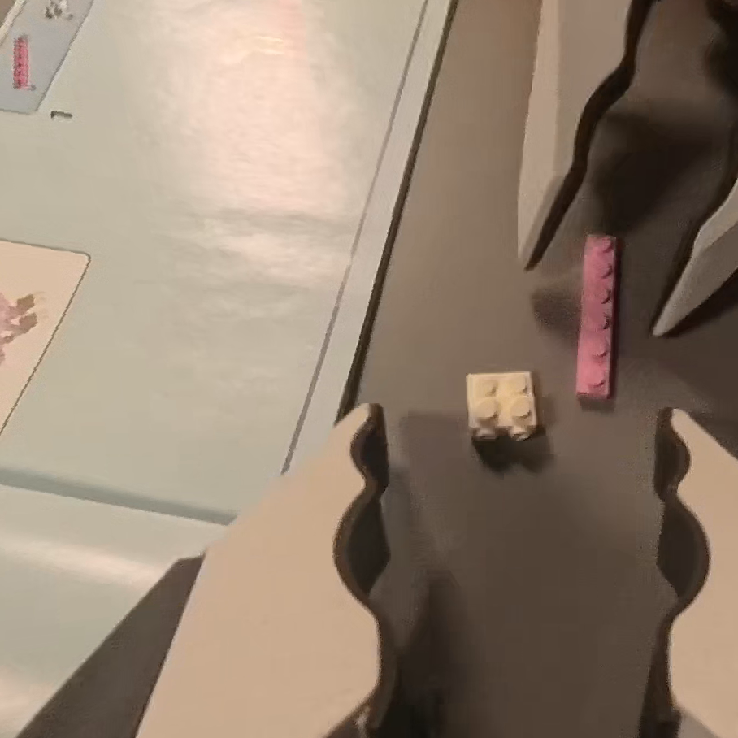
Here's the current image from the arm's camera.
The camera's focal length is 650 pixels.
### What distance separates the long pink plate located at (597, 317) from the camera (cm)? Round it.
About 16 cm from the camera.

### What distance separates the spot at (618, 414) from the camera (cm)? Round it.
About 15 cm from the camera.

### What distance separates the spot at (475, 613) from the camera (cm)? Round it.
About 14 cm from the camera.

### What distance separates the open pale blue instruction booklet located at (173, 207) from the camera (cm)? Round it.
About 20 cm from the camera.

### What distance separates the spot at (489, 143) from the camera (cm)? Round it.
About 20 cm from the camera.

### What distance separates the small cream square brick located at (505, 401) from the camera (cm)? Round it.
About 16 cm from the camera.

